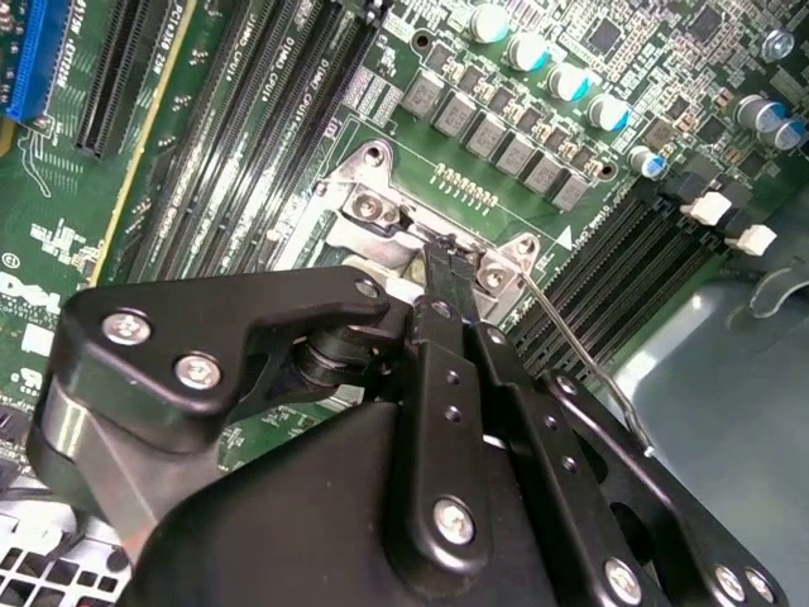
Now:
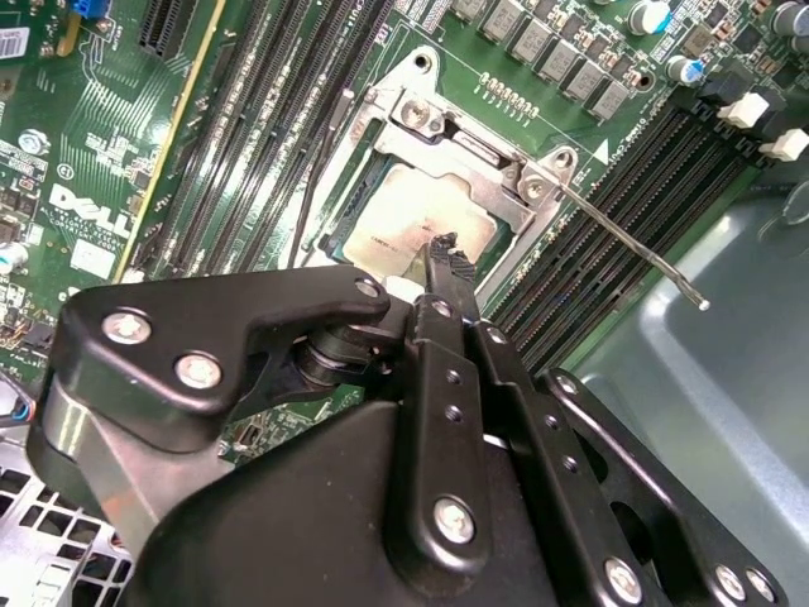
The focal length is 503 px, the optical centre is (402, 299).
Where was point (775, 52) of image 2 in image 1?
[740, 142]
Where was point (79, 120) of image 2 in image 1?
[22, 212]
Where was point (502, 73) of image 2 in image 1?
[458, 165]
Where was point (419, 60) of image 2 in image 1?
[371, 151]
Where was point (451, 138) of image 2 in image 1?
[406, 230]
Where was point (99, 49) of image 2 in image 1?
[39, 145]
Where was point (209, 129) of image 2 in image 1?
[156, 220]
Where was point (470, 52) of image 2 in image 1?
[424, 145]
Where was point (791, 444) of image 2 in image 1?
hidden
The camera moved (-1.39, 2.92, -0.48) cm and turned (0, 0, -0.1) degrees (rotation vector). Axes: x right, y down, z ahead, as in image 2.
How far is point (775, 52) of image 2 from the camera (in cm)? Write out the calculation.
Match in image 1: (740, 142)
Lens distortion: small
Without the rotation = (740, 142) rotated by (0, 0, 0.1) degrees = (740, 143)
Shift in y = 143 - 52 = 91 px
Pixels from centre = 143 - 299 = -156 px
Depth = (focal length · move down - pixels from centre · move ahead) / shift = (503 · 2.92 - (-156) · (-0.48)) / 91 = (1468.76 - 74.88) / 91 = 1393.88 / 91 = 15.3 cm
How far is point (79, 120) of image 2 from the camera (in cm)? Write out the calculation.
Match in image 1: (22, 212)
Lens distortion: small
Without the rotation = (22, 212) rotated by (0, 0, 0.1) degrees = (22, 211)
Shift in y = 211 - 120 = 91 px
Pixels from centre = 211 - 299 = -88 px
Depth = (focal length · move down - pixels from centre · move ahead) / shift = (503 · 2.92 - (-88) · (-0.48)) / 91 = (1468.76 - 42.24) / 91 = 1426.52 / 91 = 15.7 cm
